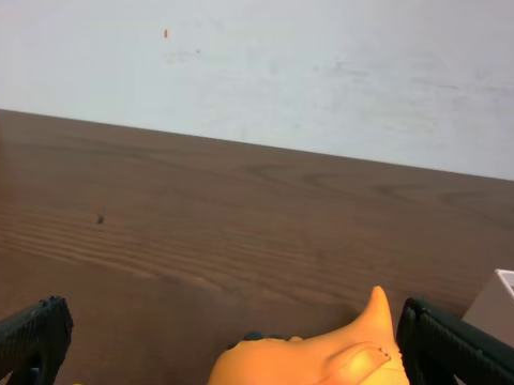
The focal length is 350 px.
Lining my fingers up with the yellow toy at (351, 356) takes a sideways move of sixty-eight millimetres to the right.
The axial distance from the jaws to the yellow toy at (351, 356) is sixty-one millimetres.
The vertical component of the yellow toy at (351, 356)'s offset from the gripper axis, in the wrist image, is ninety-three millimetres down.
